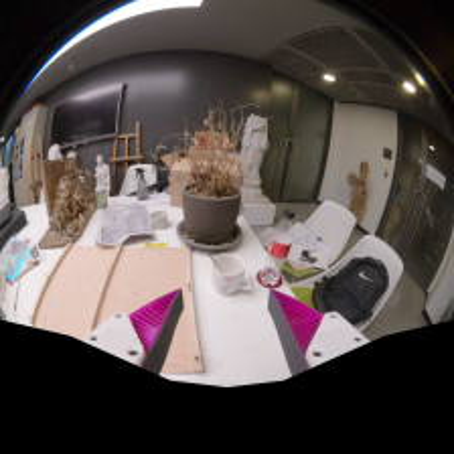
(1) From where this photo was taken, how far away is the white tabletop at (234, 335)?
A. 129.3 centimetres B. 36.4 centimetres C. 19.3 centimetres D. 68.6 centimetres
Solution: B.
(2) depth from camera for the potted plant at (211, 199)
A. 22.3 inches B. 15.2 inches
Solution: A.
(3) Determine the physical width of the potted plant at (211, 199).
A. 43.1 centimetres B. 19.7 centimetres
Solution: B.
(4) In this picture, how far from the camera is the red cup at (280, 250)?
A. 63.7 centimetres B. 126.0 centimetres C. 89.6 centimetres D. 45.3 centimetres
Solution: D.
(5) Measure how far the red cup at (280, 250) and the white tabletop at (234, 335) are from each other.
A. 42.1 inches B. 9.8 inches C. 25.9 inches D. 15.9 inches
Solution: B.
